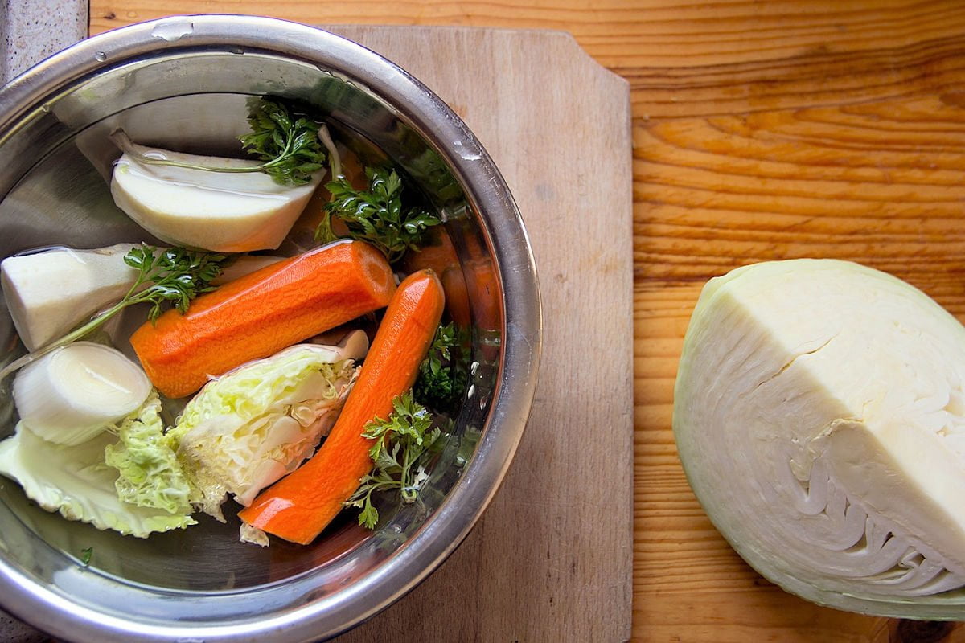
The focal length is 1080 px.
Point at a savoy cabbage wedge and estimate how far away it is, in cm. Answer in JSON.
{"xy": [260, 421], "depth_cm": 46.7}
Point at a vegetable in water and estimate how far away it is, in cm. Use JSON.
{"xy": [360, 409], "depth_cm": 47.0}
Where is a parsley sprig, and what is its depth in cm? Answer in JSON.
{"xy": [265, 144], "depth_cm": 47.4}
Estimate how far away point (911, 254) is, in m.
0.542
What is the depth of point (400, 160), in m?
0.477
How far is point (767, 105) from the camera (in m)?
0.541
